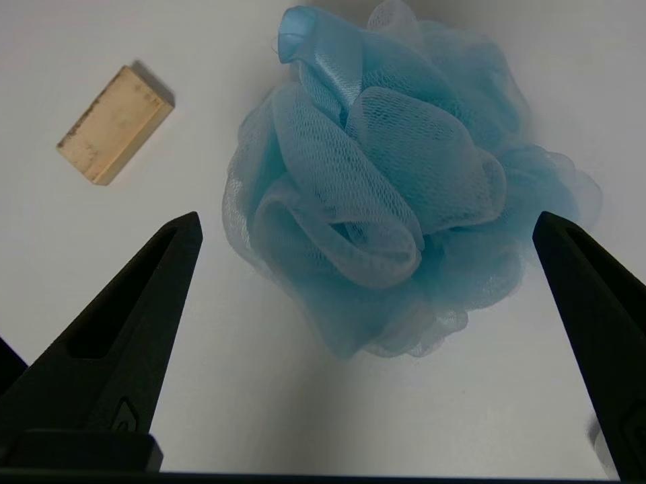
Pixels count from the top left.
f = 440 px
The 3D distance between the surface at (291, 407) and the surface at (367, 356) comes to 55 millimetres.
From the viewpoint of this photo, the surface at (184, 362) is 264 millimetres away.
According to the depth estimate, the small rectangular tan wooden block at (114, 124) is 238 millimetres from the camera.
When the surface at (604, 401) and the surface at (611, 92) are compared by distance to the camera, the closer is the surface at (604, 401).
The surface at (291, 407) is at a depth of 263 millimetres.
